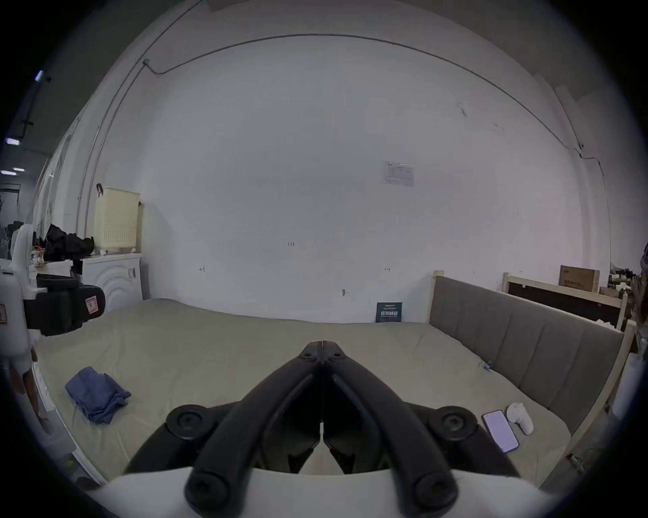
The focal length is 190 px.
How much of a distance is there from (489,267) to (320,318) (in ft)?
4.46

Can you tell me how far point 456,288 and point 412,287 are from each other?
1.103 ft

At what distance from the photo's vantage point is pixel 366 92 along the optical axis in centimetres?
106.4

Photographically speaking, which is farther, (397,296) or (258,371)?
(397,296)

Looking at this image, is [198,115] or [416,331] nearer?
[416,331]

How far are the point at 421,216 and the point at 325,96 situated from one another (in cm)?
110.5

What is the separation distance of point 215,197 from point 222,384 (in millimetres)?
1142

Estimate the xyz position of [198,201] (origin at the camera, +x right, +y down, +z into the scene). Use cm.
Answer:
(-88.9, -41.0, 114.0)

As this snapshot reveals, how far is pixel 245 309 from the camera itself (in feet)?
3.84

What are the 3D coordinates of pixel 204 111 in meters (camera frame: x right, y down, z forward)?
(-1.014, -1.249, 1.087)

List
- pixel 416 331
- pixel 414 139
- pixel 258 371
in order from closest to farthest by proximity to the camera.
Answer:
pixel 258 371
pixel 416 331
pixel 414 139

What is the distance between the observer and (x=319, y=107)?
1.08 m

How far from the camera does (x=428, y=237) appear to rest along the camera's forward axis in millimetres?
1137

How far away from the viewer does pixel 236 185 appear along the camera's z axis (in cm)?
113.2

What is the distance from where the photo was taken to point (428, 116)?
3.488ft

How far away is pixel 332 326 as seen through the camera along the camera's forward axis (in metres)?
1.05

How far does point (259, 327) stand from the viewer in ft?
3.14

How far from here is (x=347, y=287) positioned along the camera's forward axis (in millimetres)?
1160

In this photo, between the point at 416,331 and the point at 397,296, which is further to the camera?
the point at 397,296

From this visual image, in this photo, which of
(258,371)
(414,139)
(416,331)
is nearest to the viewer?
(258,371)

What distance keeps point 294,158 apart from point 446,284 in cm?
120.2

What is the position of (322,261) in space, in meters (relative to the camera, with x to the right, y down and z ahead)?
(-0.012, 0.010, 1.153)

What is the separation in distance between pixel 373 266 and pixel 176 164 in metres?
1.70
